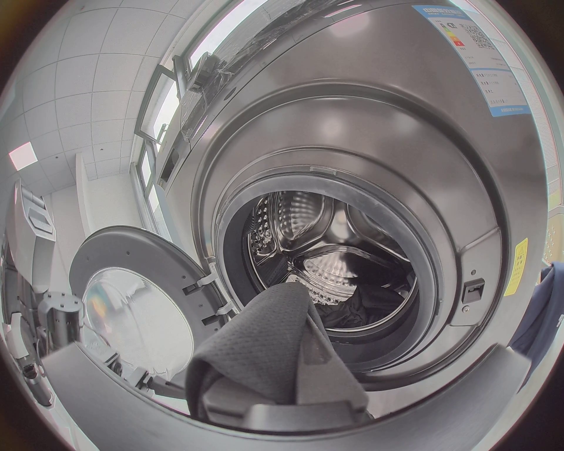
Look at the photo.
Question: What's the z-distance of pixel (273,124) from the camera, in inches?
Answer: about 5.1 in

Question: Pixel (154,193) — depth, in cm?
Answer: about 234.1 cm

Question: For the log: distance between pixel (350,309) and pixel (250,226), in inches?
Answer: about 10.9 in

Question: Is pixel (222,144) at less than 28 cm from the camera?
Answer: yes

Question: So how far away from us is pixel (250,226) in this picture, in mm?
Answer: about 273 mm

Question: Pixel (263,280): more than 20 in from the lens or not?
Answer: no

